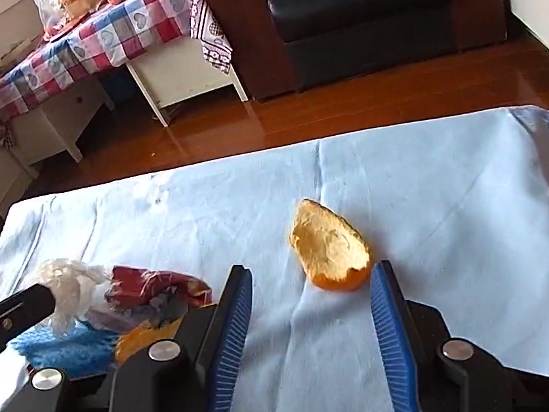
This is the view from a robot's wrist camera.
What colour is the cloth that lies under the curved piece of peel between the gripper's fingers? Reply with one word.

Blue

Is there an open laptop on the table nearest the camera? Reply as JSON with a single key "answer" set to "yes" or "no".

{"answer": "no"}

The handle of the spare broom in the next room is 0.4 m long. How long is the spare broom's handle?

The spare broom's handle is 0.4 m long.

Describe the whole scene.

A two-fingered gripper reaches over a table covered in a light blue cloth, with a piece of orange peel between its fingers. A pile of crumpled items in white, red, blue and orange sits at the lower left. Behind the table are a reddish-brown wooden floor, a white table with a checked cloth and a piece of dark furniture.

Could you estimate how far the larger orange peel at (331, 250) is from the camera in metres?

Approximately 0.212 m.

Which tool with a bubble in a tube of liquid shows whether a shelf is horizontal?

A spirit level

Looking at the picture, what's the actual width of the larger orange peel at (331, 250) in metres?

Approximately 0.036 m.

